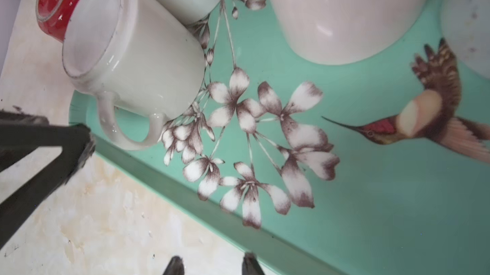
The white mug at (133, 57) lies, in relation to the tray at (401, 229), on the left side of it in the image.
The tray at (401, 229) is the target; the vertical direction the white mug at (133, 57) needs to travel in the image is down.
